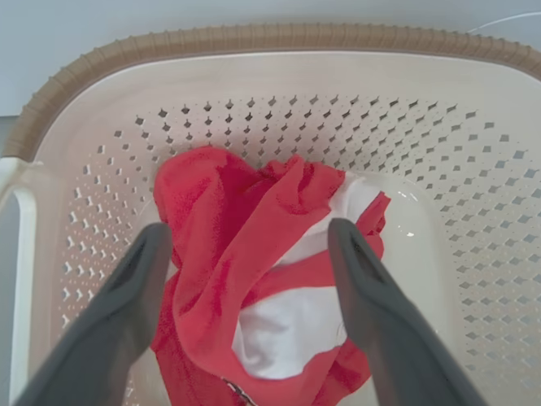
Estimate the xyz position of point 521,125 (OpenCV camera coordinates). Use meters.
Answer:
(0.137, -0.042, 0.214)

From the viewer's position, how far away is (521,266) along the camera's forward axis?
22.3 cm

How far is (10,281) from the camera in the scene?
23.0 centimetres

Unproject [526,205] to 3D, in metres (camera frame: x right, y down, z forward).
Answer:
(0.143, 0.002, 0.220)

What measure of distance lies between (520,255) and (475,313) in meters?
0.048

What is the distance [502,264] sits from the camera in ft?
0.770

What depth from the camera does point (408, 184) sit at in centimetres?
29.4

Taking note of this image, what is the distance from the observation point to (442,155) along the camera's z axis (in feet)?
0.848

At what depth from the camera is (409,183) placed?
29.2cm

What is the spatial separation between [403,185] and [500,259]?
86 millimetres

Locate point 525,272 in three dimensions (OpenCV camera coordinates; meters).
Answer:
(0.142, 0.039, 0.221)

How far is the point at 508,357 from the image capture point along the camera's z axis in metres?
0.229

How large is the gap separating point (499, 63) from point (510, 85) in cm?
1.3

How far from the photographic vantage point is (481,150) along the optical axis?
0.238 meters

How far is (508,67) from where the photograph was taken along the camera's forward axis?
205 millimetres
